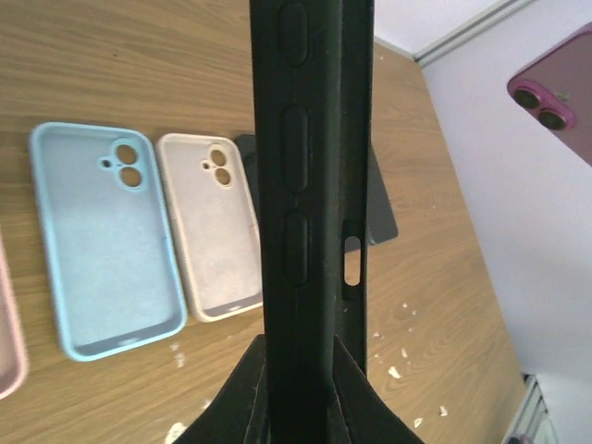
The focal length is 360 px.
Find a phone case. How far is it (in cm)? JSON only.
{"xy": [112, 264], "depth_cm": 23.7}
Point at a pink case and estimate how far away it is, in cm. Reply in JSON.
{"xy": [558, 78], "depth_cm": 17.2}
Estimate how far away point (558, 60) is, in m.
0.165
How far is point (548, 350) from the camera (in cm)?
72.9
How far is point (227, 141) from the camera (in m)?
0.331
